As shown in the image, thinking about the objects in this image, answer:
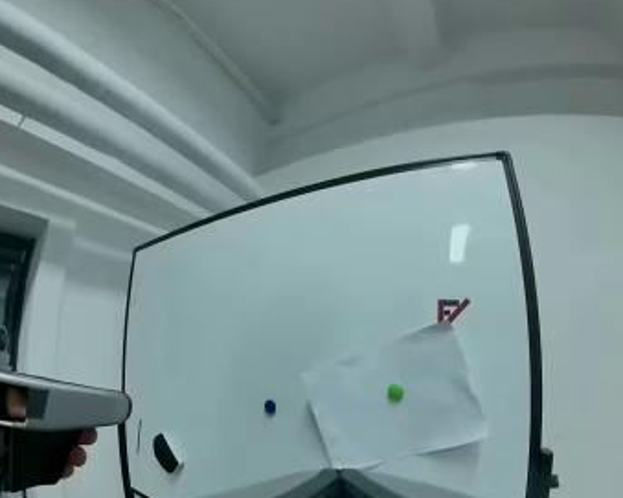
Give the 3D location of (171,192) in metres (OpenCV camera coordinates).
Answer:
(-0.657, -0.290, 1.303)

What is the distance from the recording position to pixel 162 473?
0.616 metres

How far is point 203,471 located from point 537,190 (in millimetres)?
1661

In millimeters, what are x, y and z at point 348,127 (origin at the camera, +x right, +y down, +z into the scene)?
(231, -816, 1869)

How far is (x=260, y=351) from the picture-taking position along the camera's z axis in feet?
1.949

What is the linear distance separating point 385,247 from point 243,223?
1.292ft

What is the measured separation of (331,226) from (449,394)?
0.418 meters

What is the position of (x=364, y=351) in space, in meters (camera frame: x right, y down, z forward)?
(0.100, 0.191, 0.488)

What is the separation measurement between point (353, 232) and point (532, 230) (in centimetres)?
94.5

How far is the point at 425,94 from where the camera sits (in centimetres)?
170.6

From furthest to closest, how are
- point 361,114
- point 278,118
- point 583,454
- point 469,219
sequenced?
point 278,118 > point 361,114 > point 583,454 > point 469,219

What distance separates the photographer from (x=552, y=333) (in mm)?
817

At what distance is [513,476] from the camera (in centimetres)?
28.2

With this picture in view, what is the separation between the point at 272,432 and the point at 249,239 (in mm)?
474

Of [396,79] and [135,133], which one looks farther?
[396,79]

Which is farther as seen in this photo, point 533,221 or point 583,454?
point 533,221

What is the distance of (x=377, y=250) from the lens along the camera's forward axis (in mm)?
555

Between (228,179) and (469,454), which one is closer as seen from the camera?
(469,454)

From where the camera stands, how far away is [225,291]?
0.708 m

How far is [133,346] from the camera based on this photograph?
2.779 ft

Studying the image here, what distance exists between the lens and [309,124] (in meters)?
2.065

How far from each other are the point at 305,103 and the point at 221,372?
83.89 inches

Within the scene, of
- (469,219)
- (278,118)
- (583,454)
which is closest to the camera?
(469,219)
